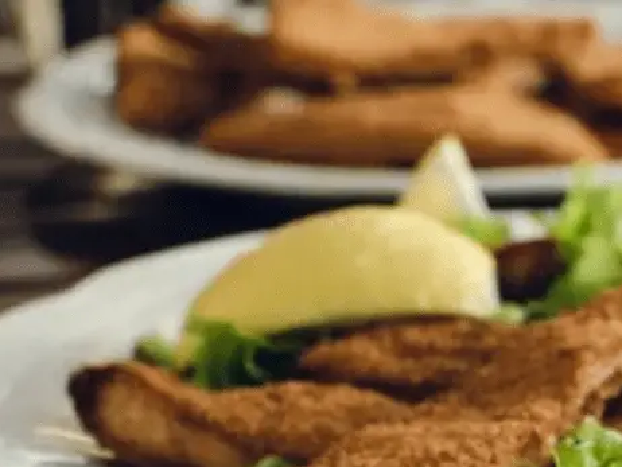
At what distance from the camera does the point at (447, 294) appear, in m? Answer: ~0.556 m
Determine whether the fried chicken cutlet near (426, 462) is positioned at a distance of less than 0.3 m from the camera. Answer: no
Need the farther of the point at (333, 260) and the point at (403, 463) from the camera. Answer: the point at (333, 260)
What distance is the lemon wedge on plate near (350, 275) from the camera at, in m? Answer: ~0.557 m
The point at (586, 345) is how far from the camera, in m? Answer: ~0.519 m
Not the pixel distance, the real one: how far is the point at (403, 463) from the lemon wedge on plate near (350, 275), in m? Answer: ~0.093 m
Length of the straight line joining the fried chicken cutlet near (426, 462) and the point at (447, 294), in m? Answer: ~0.089 m
